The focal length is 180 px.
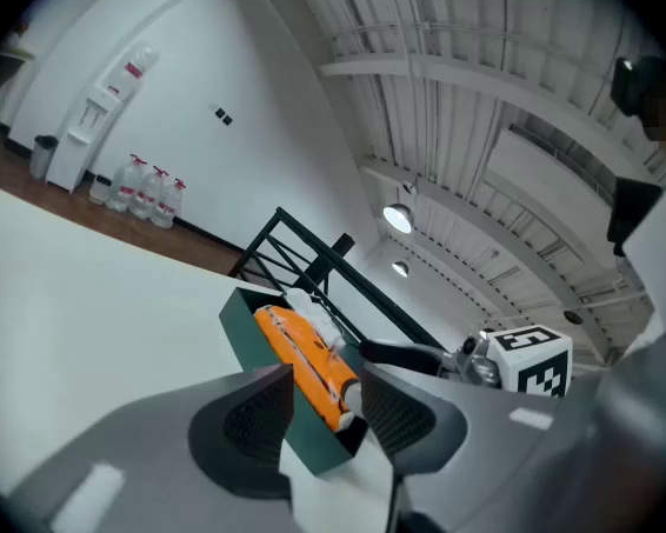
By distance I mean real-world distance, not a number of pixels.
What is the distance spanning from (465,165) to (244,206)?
9.921 feet

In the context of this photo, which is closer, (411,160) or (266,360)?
(266,360)

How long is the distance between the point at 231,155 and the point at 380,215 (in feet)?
12.046

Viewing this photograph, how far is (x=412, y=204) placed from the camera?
135.07 inches

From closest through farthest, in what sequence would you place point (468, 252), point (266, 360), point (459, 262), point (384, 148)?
point (266, 360) → point (384, 148) → point (468, 252) → point (459, 262)

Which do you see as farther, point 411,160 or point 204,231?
point 411,160

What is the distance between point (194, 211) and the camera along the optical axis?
1.859 meters

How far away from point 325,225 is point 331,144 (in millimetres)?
1598

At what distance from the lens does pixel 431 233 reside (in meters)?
3.907

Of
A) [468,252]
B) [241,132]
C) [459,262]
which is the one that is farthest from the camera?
[459,262]

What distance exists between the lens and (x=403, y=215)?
7.599 ft

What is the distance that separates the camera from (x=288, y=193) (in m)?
2.683

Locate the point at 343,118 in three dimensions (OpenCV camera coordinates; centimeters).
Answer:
(16.1, -231.4, 234.1)

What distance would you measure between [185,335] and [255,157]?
8.279 feet

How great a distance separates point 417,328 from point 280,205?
104.96 inches

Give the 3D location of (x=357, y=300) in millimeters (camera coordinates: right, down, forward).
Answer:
(558, 786, 4016)

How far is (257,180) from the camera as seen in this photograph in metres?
2.222

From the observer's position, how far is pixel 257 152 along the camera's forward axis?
6.490 ft

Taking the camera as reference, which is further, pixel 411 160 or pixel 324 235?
pixel 324 235

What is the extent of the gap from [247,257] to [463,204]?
297.8cm

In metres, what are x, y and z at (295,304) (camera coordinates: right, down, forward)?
(-0.053, 0.054, 0.247)

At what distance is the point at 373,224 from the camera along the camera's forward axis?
4978 millimetres

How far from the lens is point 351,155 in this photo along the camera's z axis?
2939mm
